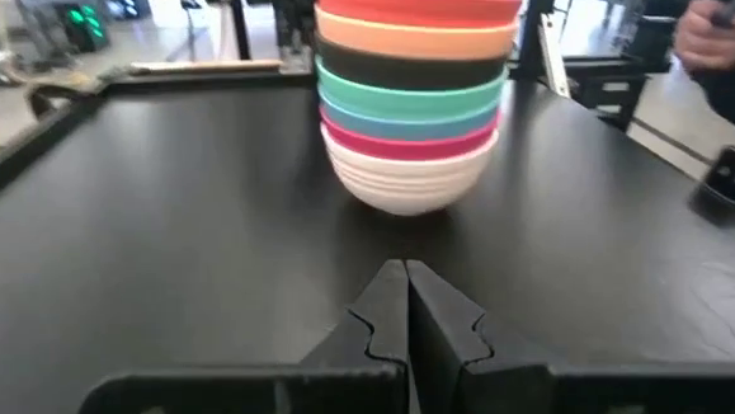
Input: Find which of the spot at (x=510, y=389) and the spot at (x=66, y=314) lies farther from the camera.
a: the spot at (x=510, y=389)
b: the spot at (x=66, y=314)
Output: b
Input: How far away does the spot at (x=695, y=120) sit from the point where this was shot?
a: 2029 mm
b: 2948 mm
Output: b
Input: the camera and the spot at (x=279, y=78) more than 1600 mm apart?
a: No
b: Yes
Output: a
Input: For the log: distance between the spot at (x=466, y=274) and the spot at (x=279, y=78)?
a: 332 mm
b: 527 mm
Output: b
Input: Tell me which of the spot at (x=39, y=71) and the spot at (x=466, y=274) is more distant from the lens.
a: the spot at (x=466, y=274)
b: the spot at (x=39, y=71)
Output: b
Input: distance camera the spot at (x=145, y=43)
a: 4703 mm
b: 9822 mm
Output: a
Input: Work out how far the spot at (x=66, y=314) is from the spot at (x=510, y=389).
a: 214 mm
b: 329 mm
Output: b
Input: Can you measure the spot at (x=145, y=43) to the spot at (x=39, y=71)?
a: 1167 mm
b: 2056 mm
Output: a
